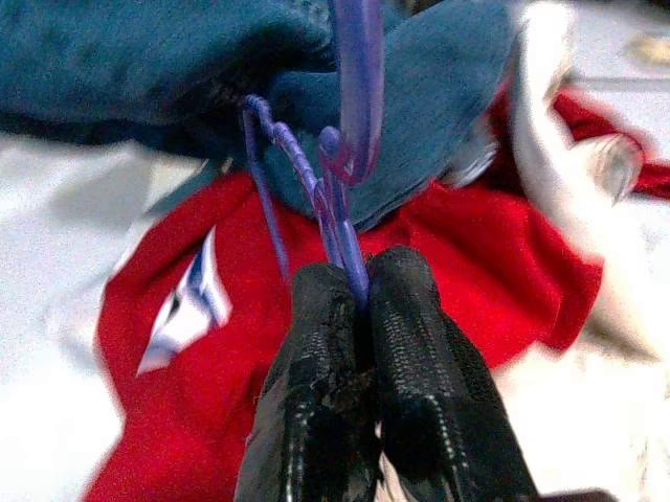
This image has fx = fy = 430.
- What depth does the camera see the blue denim at x=157, y=62 at?
- 16.7 cm.
- Which is the far one, the point at x=154, y=25 or the point at x=348, y=412?
- The point at x=154, y=25.
- At what distance from the camera does the point at x=397, y=324 appear?
- 6.7 cm.
- between the point at x=201, y=106 and the point at x=353, y=109 which is further from camera
- The point at x=201, y=106.
- i need the depth for the point at x=363, y=302
- 8.1 cm.
- Give me the direct distance from the point at x=353, y=109 to the blue denim at x=157, y=62.
- 13.6 cm.
